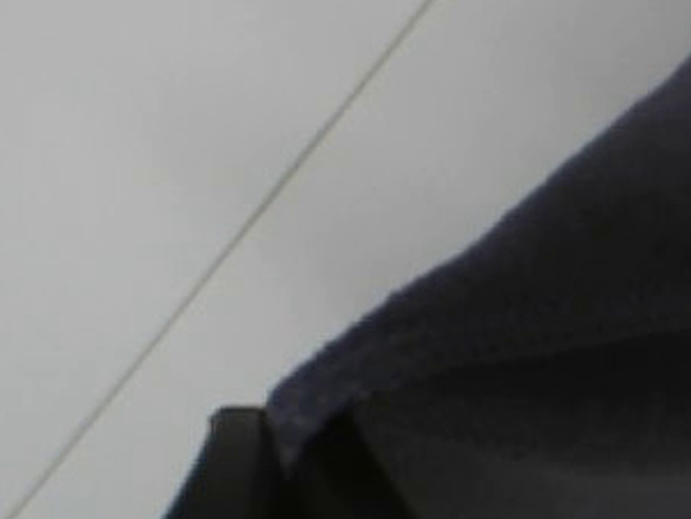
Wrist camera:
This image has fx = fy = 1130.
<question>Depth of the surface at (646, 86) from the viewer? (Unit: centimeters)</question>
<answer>48 cm.</answer>
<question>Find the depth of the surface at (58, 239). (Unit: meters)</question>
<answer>0.57 m.</answer>
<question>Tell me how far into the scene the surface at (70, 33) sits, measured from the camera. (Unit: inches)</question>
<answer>24 in.</answer>
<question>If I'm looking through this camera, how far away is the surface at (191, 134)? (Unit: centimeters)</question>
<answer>56 cm.</answer>
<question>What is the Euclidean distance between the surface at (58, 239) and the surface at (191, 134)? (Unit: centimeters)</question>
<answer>9 cm.</answer>
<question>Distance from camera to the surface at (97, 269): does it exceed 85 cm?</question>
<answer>No.</answer>
